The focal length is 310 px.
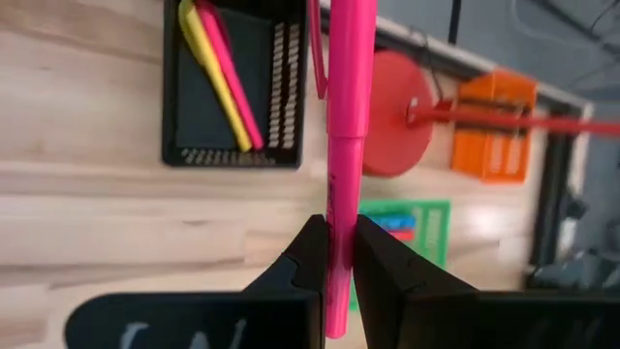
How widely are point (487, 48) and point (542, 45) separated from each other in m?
0.633

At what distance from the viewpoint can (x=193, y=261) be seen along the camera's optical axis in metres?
0.292

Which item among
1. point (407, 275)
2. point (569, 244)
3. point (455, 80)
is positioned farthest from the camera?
point (569, 244)

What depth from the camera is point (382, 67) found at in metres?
0.348

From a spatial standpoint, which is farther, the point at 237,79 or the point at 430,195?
the point at 430,195

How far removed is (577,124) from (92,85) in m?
0.424

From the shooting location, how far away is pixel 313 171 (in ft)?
1.138

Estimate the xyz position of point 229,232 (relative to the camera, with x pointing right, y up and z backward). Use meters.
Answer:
(-0.082, -0.054, -0.306)

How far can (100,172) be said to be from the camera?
0.248 metres

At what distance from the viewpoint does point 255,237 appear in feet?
1.053

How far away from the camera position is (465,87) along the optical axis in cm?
44.6

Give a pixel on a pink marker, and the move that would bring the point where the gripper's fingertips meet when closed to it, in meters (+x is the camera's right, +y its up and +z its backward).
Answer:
[346,115], offset (-0.001, 0.035, 0.028)

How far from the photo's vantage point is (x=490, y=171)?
487 millimetres

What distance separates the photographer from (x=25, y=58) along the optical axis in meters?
0.218

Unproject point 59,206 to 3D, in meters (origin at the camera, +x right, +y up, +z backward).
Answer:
(-0.193, -0.023, -0.237)

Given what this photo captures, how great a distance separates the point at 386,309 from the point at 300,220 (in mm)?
279

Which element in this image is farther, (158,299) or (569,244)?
(569,244)

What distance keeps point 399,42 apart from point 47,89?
13.42 inches
